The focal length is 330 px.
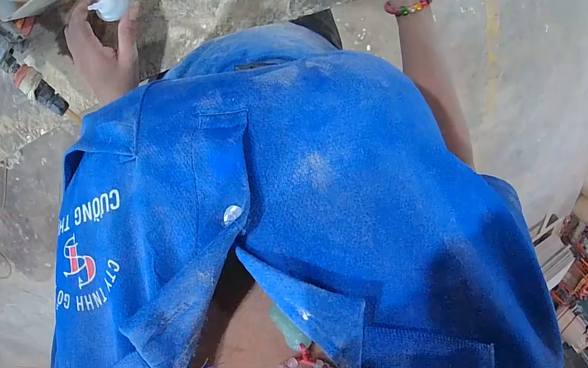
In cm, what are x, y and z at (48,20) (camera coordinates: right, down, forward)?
(-29.8, -19.1, 27.8)

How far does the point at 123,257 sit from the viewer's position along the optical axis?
0.498 ft

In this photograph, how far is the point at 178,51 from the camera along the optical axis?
348 mm

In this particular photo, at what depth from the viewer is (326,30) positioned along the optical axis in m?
0.480

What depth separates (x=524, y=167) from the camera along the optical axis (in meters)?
2.110

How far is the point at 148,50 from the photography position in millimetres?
341

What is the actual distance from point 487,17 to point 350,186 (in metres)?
1.836

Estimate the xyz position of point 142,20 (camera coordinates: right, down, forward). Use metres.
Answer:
(-0.178, -0.189, 0.321)

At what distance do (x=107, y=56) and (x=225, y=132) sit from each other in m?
0.224

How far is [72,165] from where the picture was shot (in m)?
0.182

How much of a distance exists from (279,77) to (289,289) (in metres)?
0.116

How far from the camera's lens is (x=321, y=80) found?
174 mm

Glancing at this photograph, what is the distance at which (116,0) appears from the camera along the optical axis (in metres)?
0.254

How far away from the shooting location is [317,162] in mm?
162

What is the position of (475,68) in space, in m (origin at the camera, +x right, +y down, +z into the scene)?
(1.034, -0.618, 1.559)
